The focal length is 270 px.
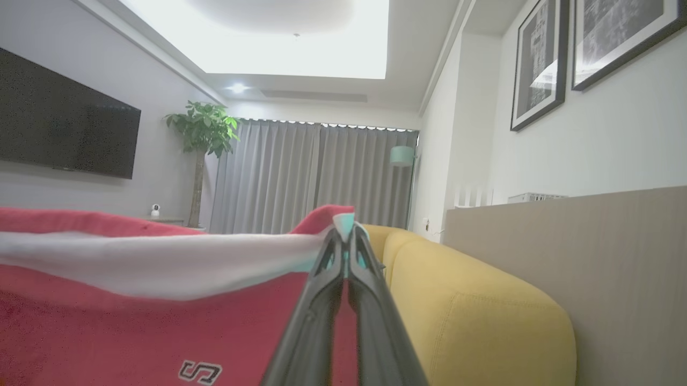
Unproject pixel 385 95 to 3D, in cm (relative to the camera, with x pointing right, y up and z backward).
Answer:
(54.7, 159.3, -350.6)

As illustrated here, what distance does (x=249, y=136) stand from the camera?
161.81 inches

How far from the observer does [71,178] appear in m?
2.10

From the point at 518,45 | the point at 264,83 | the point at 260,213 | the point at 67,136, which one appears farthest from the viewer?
the point at 260,213

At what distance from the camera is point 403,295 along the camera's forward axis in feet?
3.25

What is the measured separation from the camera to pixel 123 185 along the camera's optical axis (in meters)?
2.59

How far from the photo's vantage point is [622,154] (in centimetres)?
76.4

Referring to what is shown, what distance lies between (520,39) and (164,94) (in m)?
3.44

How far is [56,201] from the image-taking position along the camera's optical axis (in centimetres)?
200.0

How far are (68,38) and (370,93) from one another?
9.809 feet

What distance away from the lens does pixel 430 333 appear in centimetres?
56.8

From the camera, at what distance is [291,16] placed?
222.5 cm

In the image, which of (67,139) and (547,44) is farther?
(67,139)

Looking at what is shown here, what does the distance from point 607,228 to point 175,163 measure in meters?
3.83

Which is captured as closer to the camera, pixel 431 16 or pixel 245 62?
pixel 431 16

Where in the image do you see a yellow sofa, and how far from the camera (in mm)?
[472,310], 530 mm

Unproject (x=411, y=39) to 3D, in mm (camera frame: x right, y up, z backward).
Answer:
(619, 1607, -2394)

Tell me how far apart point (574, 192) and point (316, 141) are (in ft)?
11.36

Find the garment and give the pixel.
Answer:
[133,300]
